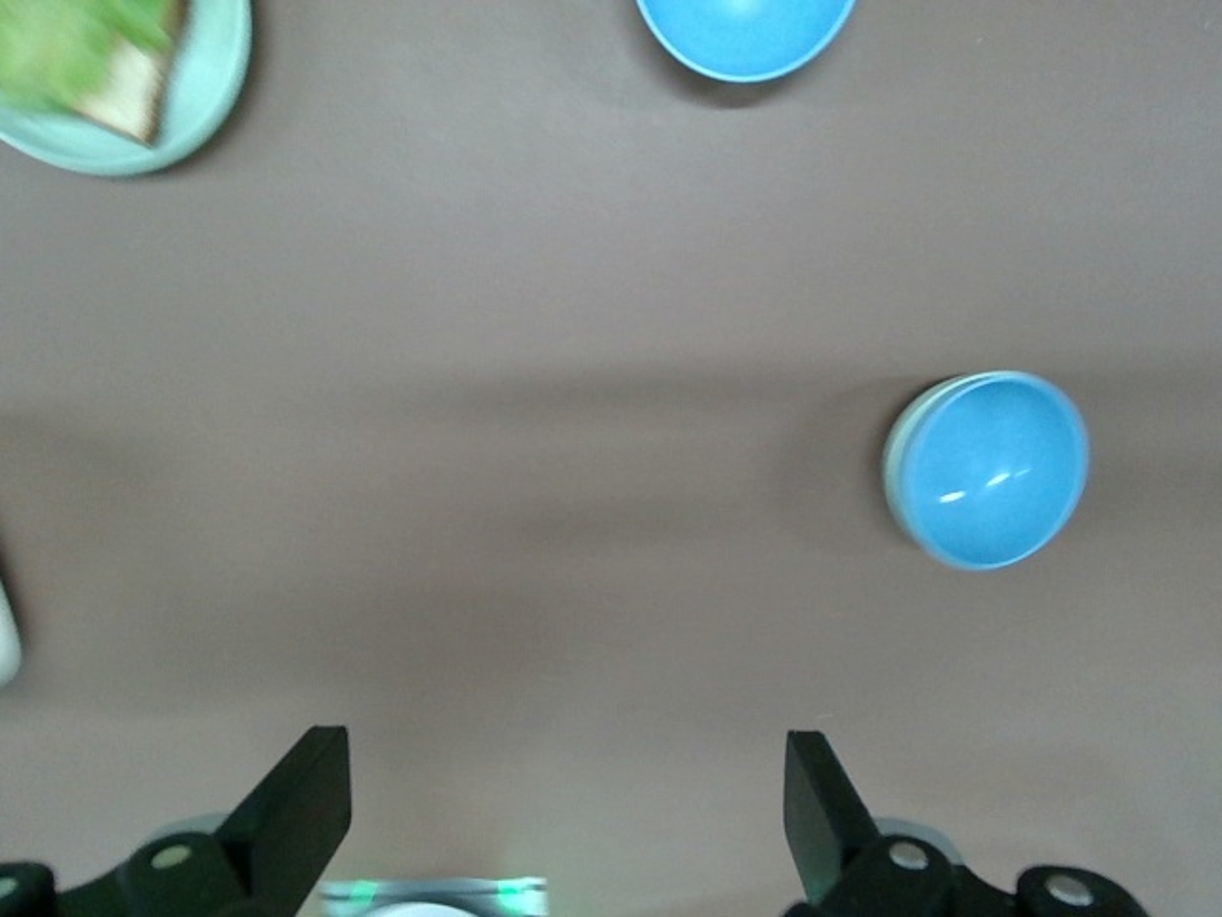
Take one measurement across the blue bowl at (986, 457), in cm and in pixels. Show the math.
True size ≈ 13.8 cm
Edge pixels: (884, 469), (1087, 469)
Size in pixels = 1087 - 884 = 203 px
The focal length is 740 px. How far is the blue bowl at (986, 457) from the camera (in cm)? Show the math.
Depth = focal length × true size / size in pixels = 740 × 13.8 / 203 = 50.3 cm
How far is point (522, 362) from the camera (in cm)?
52.6
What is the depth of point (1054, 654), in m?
0.62
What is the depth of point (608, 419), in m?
0.54
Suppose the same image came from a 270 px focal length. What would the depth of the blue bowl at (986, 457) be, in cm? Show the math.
Depth = focal length × true size / size in pixels = 270 × 13.8 / 203 = 18.4 cm
